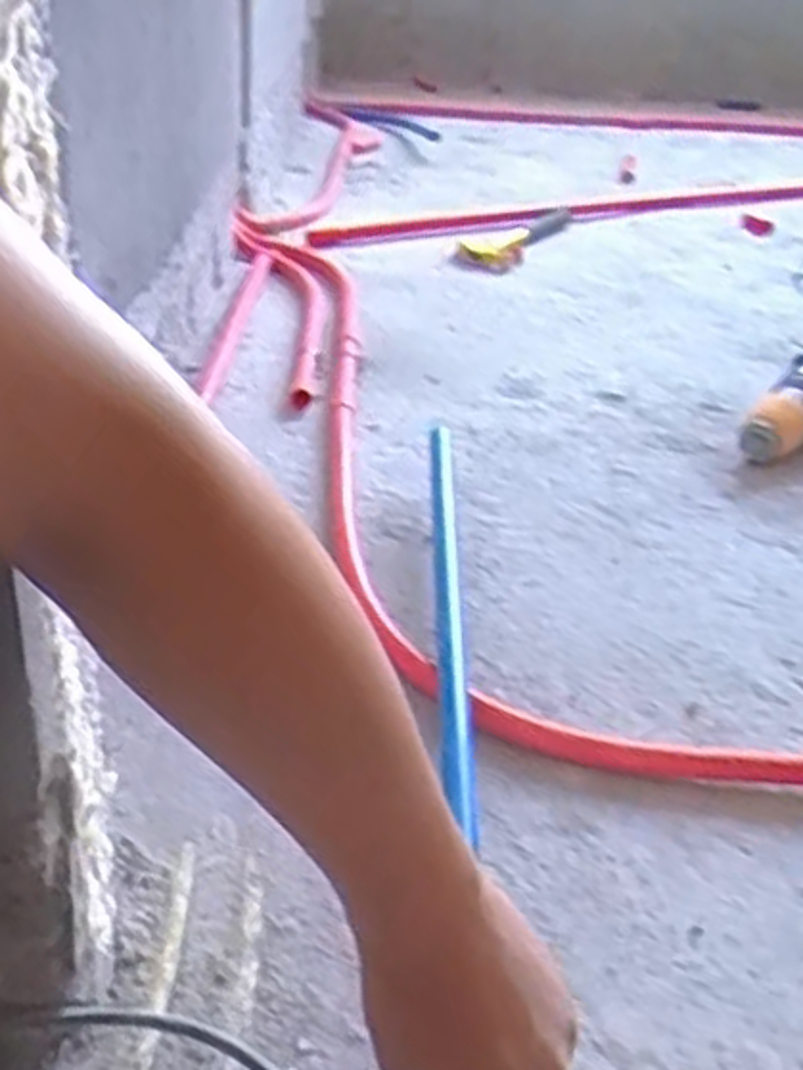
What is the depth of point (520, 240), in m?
1.765
